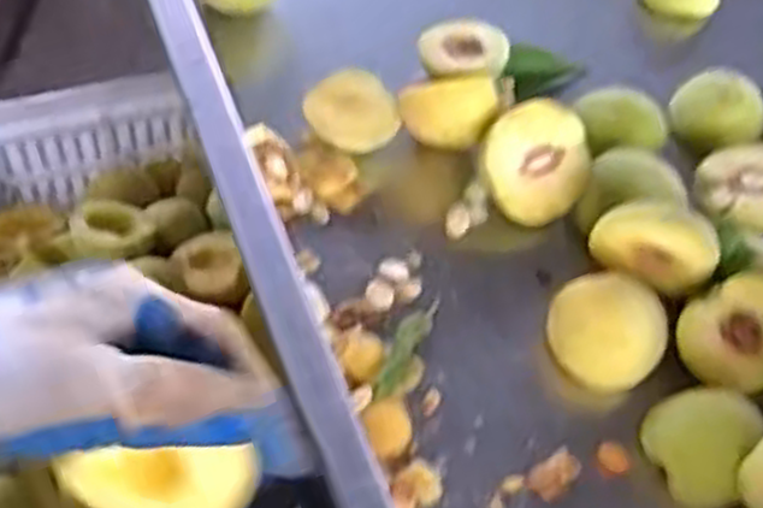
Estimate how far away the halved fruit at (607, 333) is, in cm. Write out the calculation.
Endpoints: (609, 271), (609, 396)
True size ≈ 6.2 cm
Apparent size = 396 − 271 = 125 px
Focal length ≈ 930 px
Distance from the camera = focal length × true size / apparent size = 930 × 6.2 / 125 = 46.1 cm
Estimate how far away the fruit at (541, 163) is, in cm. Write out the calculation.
Endpoints: (534, 99), (534, 228)
True size ≈ 6.9 cm
Apparent size = 228 − 99 = 129 px
Distance from the camera = focal length × true size / apparent size = 930 × 6.9 / 129 = 49.7 cm
